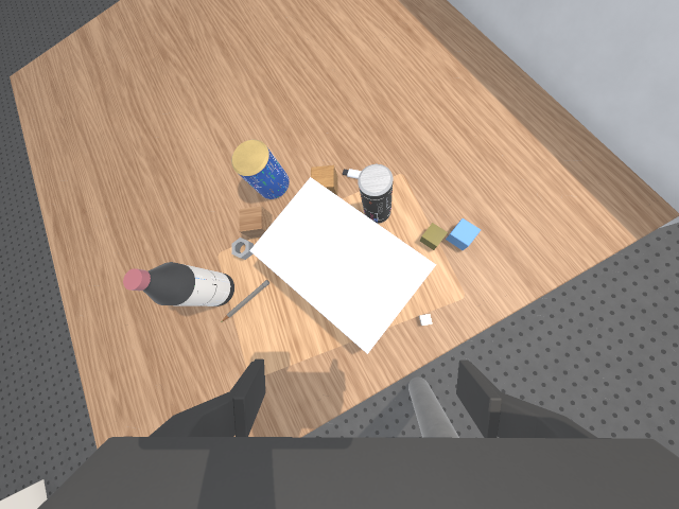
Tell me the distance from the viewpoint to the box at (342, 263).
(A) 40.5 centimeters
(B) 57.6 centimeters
A
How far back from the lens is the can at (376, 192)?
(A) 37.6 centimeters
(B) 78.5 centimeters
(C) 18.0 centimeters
A
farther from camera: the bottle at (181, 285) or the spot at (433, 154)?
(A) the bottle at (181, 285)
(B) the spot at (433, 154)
B
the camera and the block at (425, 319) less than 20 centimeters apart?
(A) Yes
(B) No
B
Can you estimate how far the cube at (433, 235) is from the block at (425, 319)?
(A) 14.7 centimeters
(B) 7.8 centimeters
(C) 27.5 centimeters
A
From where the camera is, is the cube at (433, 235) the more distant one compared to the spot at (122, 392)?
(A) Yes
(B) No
B
